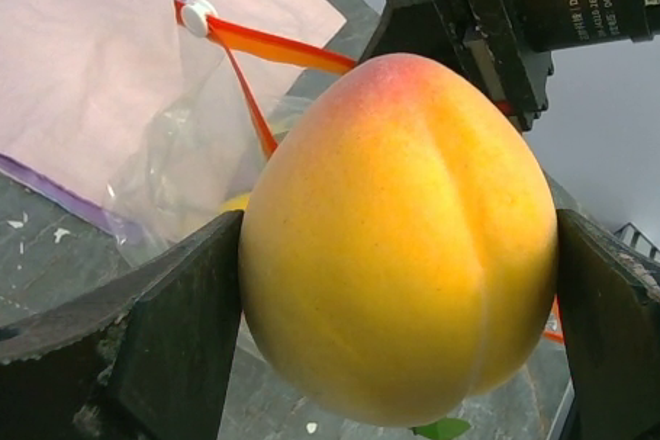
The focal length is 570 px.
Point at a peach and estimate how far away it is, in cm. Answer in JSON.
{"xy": [398, 244], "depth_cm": 10.8}
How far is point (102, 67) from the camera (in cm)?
43.6
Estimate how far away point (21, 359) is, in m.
0.062
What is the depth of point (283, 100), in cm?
53.3
